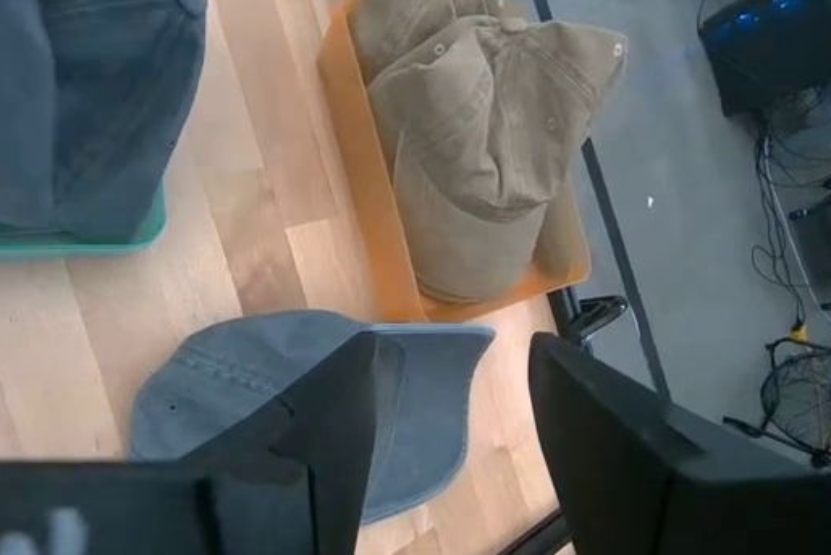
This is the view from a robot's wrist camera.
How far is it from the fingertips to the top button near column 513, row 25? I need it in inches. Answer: 12.8
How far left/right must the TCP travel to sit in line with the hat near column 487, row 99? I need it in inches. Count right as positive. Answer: 1.7
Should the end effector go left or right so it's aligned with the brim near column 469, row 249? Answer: right
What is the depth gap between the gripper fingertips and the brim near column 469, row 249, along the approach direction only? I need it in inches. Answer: 11.4
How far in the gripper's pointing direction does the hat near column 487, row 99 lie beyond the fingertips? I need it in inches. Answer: 10.8
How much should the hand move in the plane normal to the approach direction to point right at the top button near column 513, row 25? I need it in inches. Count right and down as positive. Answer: (2.5, -3.6)
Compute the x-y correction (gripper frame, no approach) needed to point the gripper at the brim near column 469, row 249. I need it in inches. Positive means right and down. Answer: (1.4, 2.7)
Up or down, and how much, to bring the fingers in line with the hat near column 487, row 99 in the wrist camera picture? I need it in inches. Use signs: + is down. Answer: -1.7
